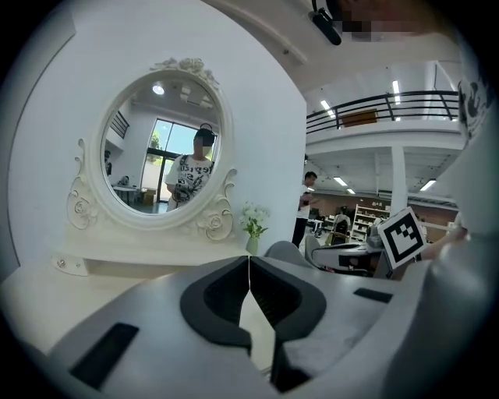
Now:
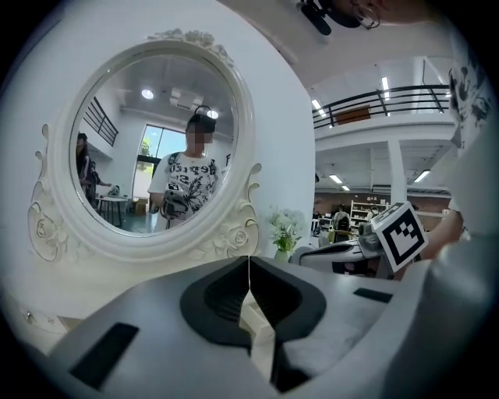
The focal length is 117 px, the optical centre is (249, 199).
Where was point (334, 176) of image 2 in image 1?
[339, 178]
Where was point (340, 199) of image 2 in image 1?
[345, 202]
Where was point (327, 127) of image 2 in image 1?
[333, 129]
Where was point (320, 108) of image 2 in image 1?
[329, 109]
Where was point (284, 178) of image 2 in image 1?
[263, 179]
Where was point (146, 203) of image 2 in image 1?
[154, 193]
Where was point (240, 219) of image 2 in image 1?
[218, 209]
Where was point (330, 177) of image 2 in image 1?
[335, 179]
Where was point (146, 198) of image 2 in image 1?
[154, 189]
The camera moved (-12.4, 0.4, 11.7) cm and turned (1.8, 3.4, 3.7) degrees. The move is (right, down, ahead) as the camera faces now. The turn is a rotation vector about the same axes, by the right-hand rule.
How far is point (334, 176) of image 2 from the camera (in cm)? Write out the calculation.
Same point in image 1: (339, 178)
Lens distortion: too large to triangulate
Estimated depth ≈ 391.4 cm
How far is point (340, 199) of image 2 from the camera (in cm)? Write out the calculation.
Same point in image 1: (345, 202)
Lens distortion: too large to triangulate
Estimated depth ≈ 467.1 cm
